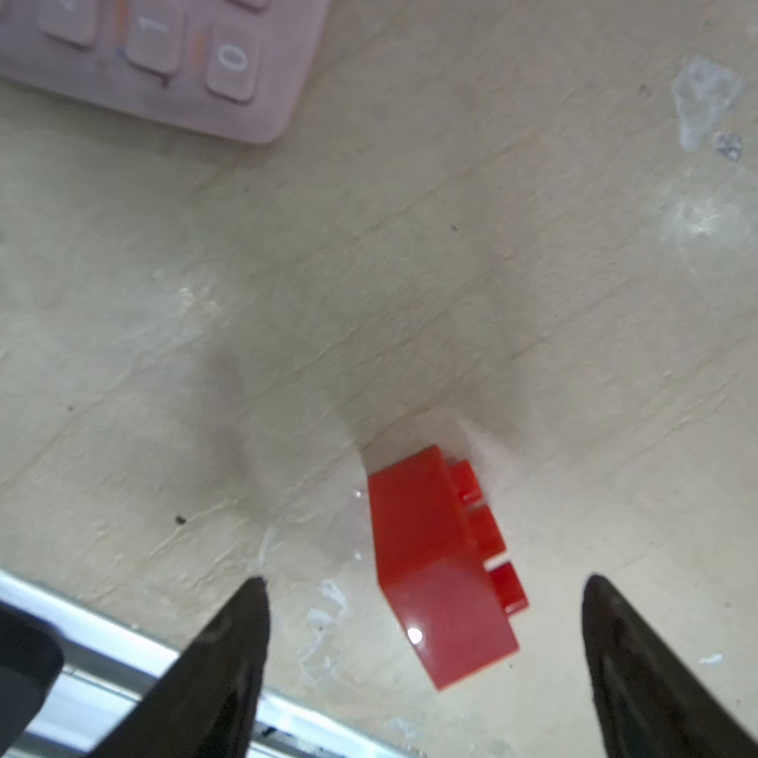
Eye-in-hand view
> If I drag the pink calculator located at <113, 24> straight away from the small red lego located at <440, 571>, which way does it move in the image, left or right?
Left
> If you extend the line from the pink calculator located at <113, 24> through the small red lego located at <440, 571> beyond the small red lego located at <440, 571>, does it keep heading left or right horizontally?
Right
